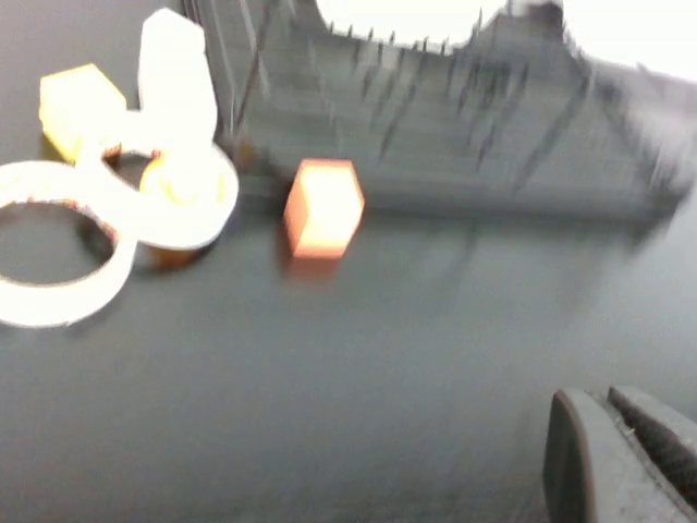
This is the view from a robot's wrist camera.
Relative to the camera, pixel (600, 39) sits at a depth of 0.761 m.
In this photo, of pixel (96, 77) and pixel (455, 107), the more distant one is pixel (455, 107).
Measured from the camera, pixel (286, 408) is 0.358 m away.
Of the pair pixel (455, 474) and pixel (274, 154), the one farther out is pixel (274, 154).
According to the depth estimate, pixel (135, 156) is 0.430 m from the camera.
